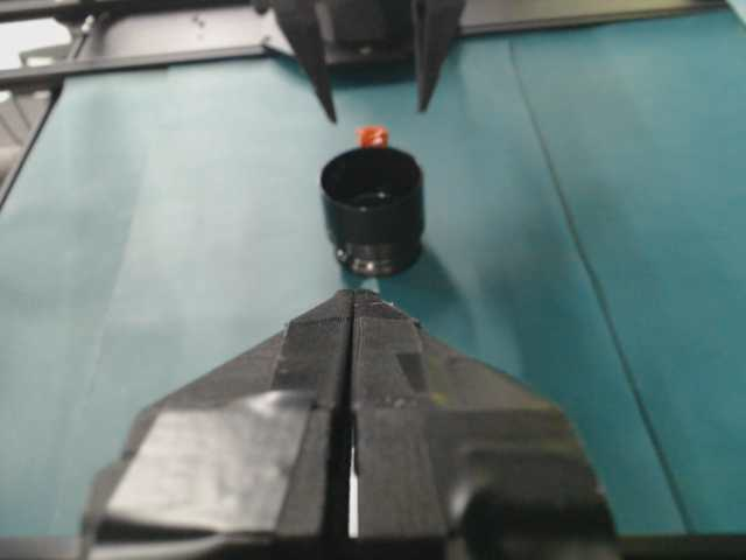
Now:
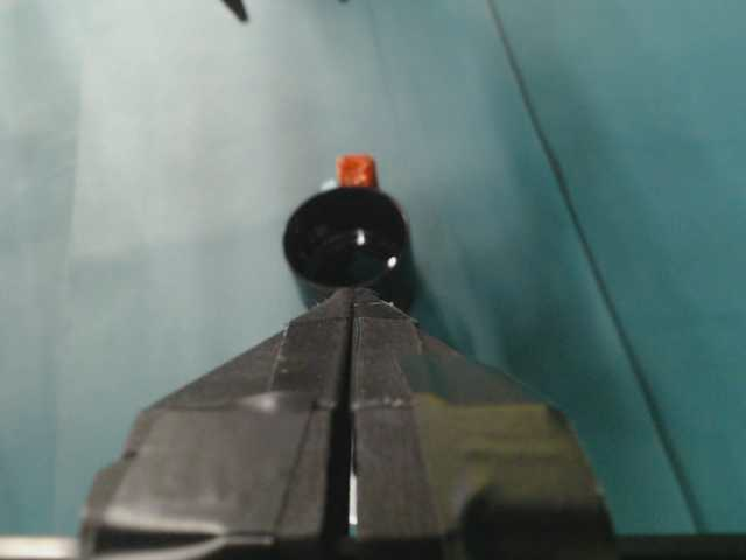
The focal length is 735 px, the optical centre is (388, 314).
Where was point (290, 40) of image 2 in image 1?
hidden
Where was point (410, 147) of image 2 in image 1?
[455, 255]
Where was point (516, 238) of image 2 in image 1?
[556, 348]
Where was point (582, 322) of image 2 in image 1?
[620, 435]
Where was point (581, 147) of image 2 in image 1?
[623, 270]
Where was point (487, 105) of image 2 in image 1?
[533, 225]
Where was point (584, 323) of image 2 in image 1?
[623, 436]
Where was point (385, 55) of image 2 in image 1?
[436, 173]
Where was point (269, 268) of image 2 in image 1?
hidden
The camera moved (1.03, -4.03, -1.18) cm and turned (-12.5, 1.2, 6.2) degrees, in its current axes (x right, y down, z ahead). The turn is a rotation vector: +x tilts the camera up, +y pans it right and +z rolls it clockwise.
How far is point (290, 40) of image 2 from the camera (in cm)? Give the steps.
Match in image 1: hidden, so can't triangulate
Depth by eye ~ 59.1 cm
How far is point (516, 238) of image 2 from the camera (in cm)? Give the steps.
Match in image 1: (556, 348)
Lens distortion: small
Without the rotation = (556, 348) rotated by (12.5, -1.2, -6.2) degrees = (536, 169)
Parallax in y = 169 - 238 = -69 px
Pixels from centre = 169 - 314 = -145 px
Depth = (focal length * move down - pixels from centre * move ahead) / parallax = (735 * (-4.03) - (-145) * (-1.18)) / (-69) = (-2962.05 - 171.1) / (-69) = -3133.15 / (-69) = 45.4 cm
